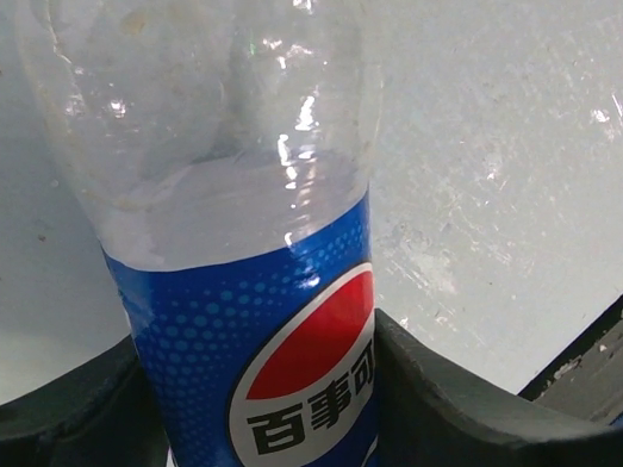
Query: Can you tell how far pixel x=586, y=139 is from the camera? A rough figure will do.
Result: Roughly 18 cm.
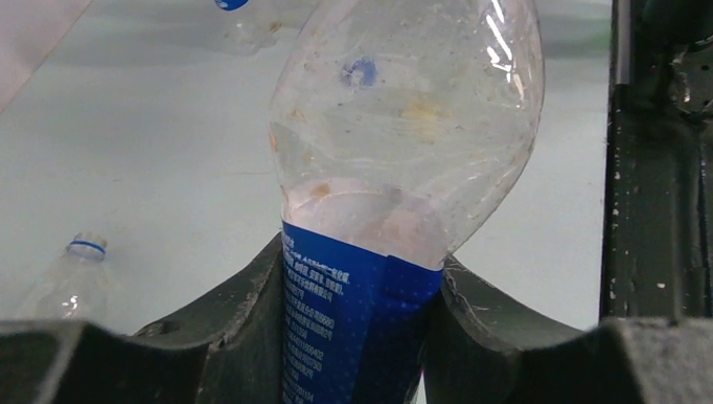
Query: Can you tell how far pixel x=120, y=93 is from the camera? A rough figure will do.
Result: Roughly 54 cm.
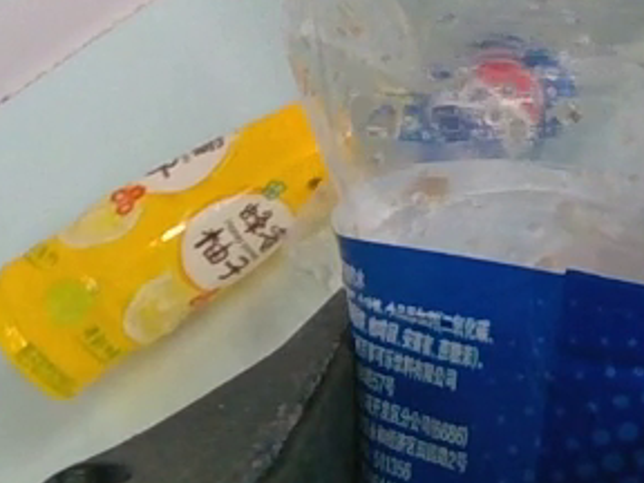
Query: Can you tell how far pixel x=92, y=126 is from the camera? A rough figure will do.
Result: Roughly 63 cm.
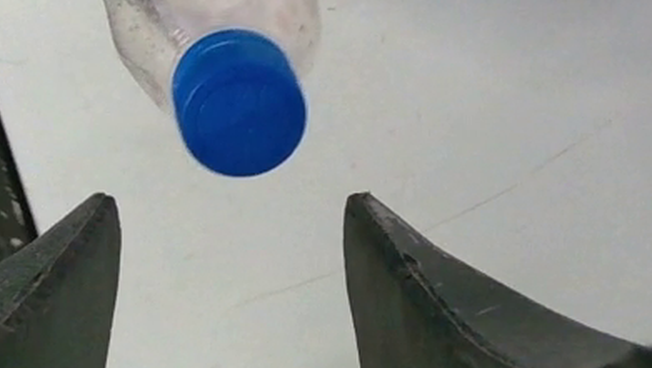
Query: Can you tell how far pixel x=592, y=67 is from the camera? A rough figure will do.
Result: Roughly 47 cm.
